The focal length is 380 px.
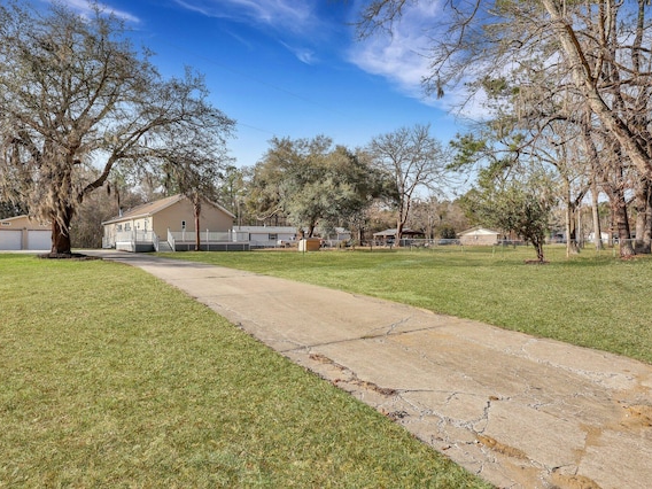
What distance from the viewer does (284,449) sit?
2130mm

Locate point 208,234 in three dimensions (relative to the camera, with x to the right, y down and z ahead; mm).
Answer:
(-8726, -719, 28005)

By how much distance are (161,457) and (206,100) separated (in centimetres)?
1718

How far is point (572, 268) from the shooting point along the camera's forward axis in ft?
40.7

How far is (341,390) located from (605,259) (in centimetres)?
1636

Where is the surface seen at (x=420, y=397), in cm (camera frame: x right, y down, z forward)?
(71, 115, 288)

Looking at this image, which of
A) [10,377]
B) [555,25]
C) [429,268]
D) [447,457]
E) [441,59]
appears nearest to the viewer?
[447,457]

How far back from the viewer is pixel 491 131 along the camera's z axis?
5.63 meters

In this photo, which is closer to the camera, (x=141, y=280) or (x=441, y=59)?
(x=441, y=59)

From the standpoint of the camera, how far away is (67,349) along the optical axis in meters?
3.74

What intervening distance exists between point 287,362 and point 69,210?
54.3ft

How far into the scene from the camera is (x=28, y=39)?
1342cm

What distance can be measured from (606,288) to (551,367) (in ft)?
19.3

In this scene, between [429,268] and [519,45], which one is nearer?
[519,45]

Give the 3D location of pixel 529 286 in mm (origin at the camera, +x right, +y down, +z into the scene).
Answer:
(4485, 924, 8490)

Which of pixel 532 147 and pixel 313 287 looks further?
pixel 313 287

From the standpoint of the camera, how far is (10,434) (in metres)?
2.20

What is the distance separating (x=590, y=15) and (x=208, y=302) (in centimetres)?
627

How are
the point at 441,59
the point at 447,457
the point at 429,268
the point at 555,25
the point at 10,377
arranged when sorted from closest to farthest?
the point at 447,457
the point at 10,377
the point at 555,25
the point at 441,59
the point at 429,268

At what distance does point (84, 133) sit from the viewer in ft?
47.1

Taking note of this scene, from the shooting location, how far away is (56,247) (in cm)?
1645

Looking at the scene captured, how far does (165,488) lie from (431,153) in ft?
109

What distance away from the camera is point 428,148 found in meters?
32.3
